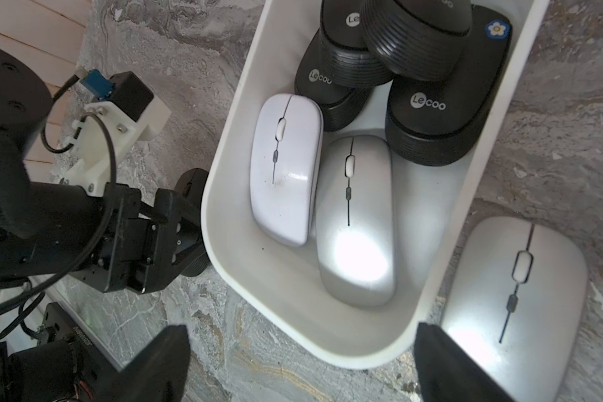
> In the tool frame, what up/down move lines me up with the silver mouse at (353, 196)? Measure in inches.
0.8 in down
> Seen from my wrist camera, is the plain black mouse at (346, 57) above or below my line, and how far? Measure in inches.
2.3 in up
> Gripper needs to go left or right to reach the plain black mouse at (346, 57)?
Right
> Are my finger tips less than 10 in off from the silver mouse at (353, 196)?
Yep
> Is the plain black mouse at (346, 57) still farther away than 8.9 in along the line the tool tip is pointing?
Nope
